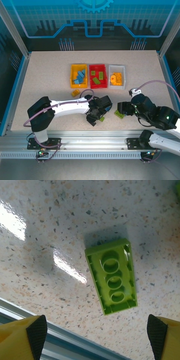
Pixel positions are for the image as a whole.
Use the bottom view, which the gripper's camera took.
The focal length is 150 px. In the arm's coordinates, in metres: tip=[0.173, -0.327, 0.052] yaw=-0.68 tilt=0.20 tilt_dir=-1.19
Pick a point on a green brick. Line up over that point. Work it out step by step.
Green brick: pixel (112, 275)
Going straight down, the gripper lands at: (89, 283)
Error right in the image: about 0.016 m
Error up in the image: about 0.015 m
Image right, in the arm's axes = (cos(yaw), sin(yaw)) = (cos(-0.68), sin(-0.68)) = (0.778, -0.629)
Image up, in the arm's axes = (-sin(yaw), cos(yaw)) = (0.629, 0.778)
Move = error right * image right + error up * image up = 0.016 * (0.778, -0.629) + 0.015 * (0.629, 0.778) = (0.022, 0.002) m
Target = tip + move = (0.173, -0.327) + (0.022, 0.002) = (0.195, -0.325) m
Distance to move = sqrt(0.022^2 + 0.002^2) = 0.022 m
Lined up to begin with (within 0.02 m)? 0.022 >= 0.02, so no
